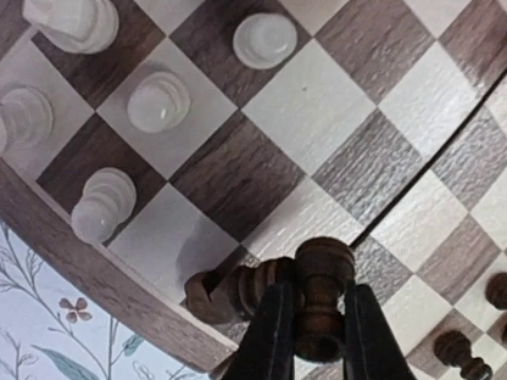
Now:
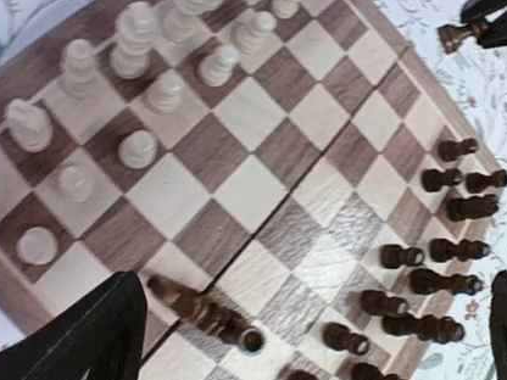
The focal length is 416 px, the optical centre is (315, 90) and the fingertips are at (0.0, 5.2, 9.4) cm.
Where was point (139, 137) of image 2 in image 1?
[264, 17]
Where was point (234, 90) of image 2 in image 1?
out of view
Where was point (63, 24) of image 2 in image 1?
out of view
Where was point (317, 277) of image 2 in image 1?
[497, 215]
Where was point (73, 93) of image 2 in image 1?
out of view
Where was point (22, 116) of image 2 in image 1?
[44, 14]
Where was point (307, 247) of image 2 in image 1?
[493, 177]
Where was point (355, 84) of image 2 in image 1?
out of view
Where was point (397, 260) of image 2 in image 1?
out of view
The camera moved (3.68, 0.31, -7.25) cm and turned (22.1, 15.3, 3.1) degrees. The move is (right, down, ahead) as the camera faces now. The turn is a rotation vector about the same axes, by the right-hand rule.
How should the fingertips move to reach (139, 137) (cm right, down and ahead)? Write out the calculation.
Same point in image 1: (264, 17)
Lens distortion: large, but it mostly cancels out here
Corrected for the turn = (264, 17) rotated by (-22.1, -15.3, -3.1) degrees = (142, 188)
Shift in y = 188 − 137 = 51 px
Pixels from centre = 188 − 90 = 98 px
Depth = (focal length × move down − pixels from centre × move ahead) ÷ shift = (416 × 0.31 − 98 × (-7.25)) ÷ 51 = (128.96 − (-710.5)) ÷ 51 = 839.46 ÷ 51 = 16.5 cm
Right of the camera ≈ -7.5 cm
Down from the camera ≈ 2.0 cm
Offset = (right, down, depth) − fingertips = (-7.5, 2.0, 16.5) − (0.0, 5.2, 9.4) = (-7.5, -3.2, 7.1) cm
Would the fingertips close on that exact spot? no
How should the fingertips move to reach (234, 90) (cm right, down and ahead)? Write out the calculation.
Same point in image 1: out of view, so can't triangulate
Depth by eye ≈ 21.5 cm
Right of the camera = (x − centre x) × depth ÷ focal length = (234 − 315) × 21.5 ÷ 416 = -4.2 cm
Down from the camera = (y − centre y) × depth ÷ focal length = (90 − 90) × 21.5 ÷ 416 = 0.0 cm
Offset = (right, down, depth) − fingertips = (-4.2, 0.0, 21.5) − (0.0, 5.2, 9.4) = (-4.2, -5.2, 12.1) cm
Would the fingertips close on that exact spot? no
